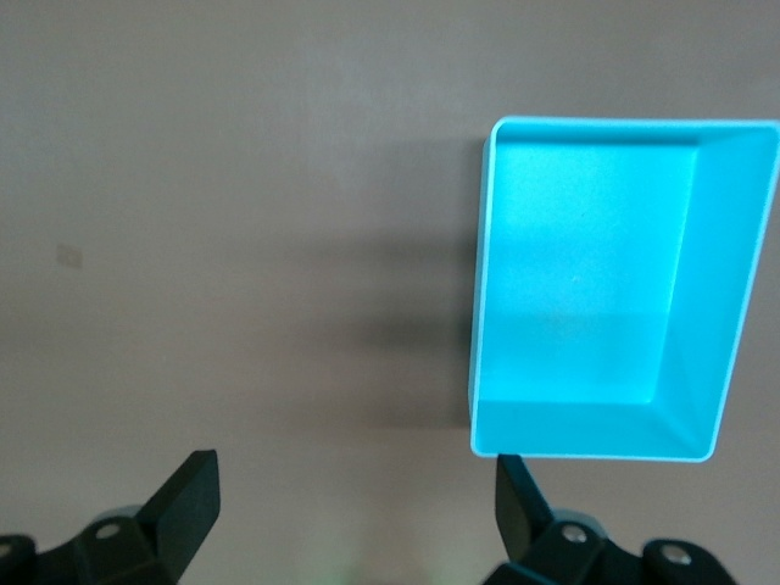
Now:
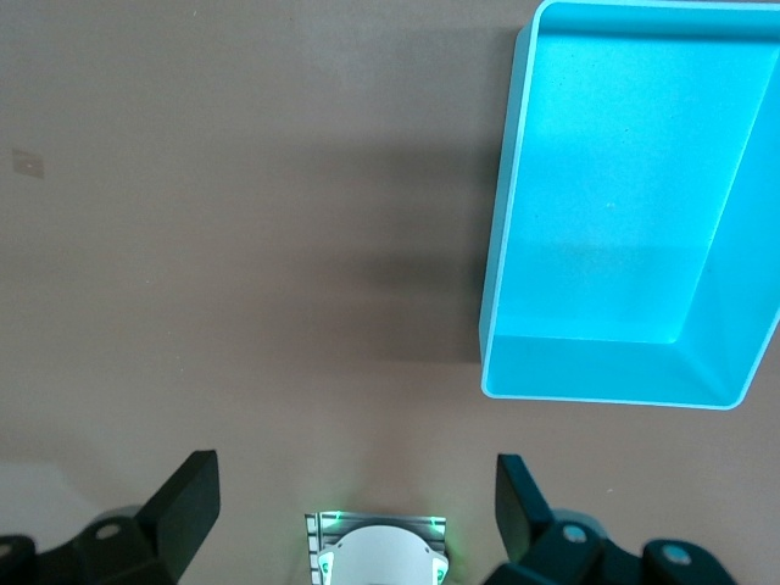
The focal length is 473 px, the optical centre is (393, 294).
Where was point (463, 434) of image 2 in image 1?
[460, 501]
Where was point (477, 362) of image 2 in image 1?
[467, 426]
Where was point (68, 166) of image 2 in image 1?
[104, 257]
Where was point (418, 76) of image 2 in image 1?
[404, 177]
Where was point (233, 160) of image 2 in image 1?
[247, 249]
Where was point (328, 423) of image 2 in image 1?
[329, 493]
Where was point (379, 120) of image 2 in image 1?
[372, 213]
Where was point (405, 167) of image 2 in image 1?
[395, 252]
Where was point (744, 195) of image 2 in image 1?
[688, 267]
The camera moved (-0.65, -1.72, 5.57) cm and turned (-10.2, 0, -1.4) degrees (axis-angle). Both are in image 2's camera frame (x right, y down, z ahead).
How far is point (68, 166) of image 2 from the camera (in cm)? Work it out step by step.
Same point in image 1: (104, 257)
Lens distortion: small
Corrected for the turn = (104, 257) rotated by (10.2, 0, 1.4) degrees = (97, 163)
Disparity in x = 97 − 68 = 29 px
Pixels from centre = 97 − 393 = -296 px
Depth = (focal length × move right − pixels from centre × move ahead) / disparity = (473 × (-0.65) − (-296) × 5.57) / 29 = (-307.45 − (-1648.72)) / 29 = 1341.27 / 29 = 46.3 cm
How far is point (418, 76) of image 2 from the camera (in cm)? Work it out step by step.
Same point in image 1: (404, 177)
Lens distortion: small
Corrected for the turn = (404, 177) rotated by (10.2, 0, 1.4) degrees = (409, 83)
Disparity in x = 409 − 418 = -9 px, too small to triangulate
Estimated depth ≈ 41.2 cm
